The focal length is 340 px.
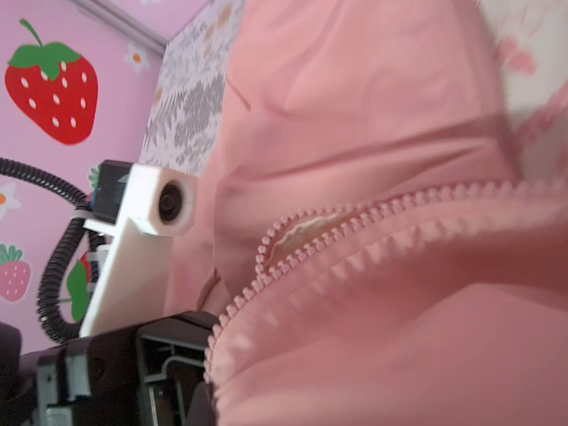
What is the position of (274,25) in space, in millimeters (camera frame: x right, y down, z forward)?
(-11, -154, 299)

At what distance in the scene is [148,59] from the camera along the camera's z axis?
0.735 meters

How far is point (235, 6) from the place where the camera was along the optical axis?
50.4cm

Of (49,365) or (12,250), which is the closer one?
(49,365)

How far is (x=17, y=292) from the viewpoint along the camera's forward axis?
521 millimetres

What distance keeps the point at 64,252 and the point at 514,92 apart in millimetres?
231

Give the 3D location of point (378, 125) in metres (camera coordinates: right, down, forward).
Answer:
(0.053, -0.049, 0.217)

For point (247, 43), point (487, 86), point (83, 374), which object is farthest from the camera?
point (247, 43)

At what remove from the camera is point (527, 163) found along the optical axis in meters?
0.173

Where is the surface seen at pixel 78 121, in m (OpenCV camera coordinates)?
(-0.413, -0.175, 0.613)

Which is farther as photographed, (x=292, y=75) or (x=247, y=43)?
(x=247, y=43)

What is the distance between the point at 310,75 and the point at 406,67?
6.8cm

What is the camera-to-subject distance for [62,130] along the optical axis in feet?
1.934

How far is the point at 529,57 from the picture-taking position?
175mm

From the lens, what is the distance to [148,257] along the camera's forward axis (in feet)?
0.530

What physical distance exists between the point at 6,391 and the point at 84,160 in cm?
57.8

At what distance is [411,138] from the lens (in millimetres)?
202

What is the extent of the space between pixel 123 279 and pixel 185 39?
59.7 centimetres

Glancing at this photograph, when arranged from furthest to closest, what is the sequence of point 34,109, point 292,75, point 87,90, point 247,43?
point 87,90
point 34,109
point 247,43
point 292,75

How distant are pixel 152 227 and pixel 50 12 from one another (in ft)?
2.281

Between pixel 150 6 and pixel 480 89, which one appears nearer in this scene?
pixel 480 89

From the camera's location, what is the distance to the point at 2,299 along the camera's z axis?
0.503m

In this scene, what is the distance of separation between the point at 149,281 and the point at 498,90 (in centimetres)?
19.2
